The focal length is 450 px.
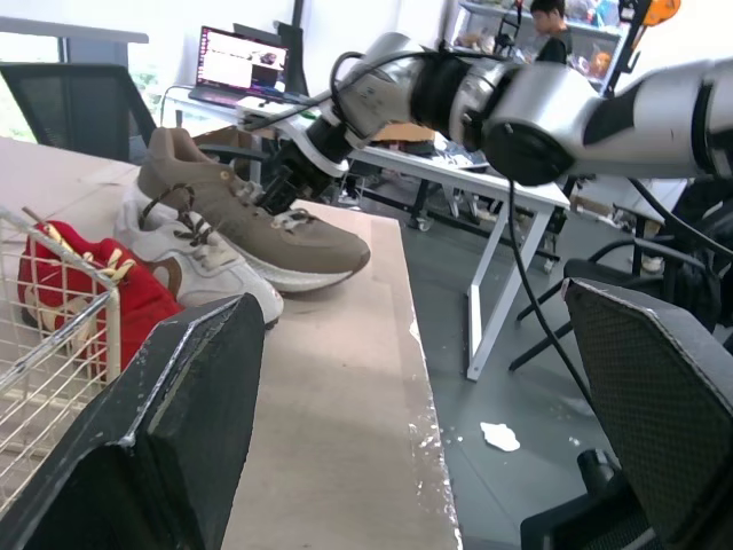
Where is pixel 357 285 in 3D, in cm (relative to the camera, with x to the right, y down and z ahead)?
(-1.1, 1.3, 47.2)

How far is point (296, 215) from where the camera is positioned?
1.468 ft

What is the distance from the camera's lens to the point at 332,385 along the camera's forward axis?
0.34 meters

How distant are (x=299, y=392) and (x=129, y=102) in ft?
3.57

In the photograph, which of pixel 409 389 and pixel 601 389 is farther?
pixel 409 389

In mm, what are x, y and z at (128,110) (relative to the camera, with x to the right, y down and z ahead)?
(-592, -402, 1101)

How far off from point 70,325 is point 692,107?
0.35 metres

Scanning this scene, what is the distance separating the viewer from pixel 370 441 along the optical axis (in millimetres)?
297

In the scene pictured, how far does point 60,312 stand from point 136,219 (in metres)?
0.10

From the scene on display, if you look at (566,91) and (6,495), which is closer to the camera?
(6,495)

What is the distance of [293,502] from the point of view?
245mm

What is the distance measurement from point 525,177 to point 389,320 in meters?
0.18

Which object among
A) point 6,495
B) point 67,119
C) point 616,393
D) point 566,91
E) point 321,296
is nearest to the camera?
point 616,393

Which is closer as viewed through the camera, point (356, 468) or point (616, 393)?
point (616, 393)

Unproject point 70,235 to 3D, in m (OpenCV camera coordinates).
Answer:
(-0.210, -0.027, 0.314)

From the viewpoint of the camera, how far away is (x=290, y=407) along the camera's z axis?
308mm

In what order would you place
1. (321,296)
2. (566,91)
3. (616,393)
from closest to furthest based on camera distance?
1. (616,393)
2. (566,91)
3. (321,296)

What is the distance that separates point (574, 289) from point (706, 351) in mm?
35

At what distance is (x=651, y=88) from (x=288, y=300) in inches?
12.58

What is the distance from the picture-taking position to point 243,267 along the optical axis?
363mm

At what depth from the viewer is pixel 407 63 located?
0.35 m

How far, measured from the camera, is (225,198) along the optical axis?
0.42 meters

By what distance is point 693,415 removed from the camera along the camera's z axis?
6.2cm
